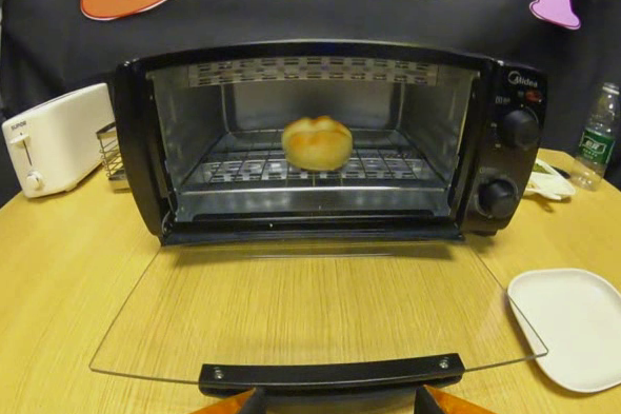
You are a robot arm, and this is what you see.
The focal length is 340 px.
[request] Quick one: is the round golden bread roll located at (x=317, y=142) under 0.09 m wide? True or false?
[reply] True
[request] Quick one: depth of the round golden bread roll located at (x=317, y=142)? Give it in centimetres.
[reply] That's 28 cm.
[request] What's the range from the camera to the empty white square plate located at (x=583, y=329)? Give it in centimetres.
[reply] The empty white square plate located at (x=583, y=329) sits about 21 cm away.
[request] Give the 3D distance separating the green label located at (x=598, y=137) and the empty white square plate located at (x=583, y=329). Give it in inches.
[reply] ~14 in
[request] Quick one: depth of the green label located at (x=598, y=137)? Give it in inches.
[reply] It's about 15 in away.
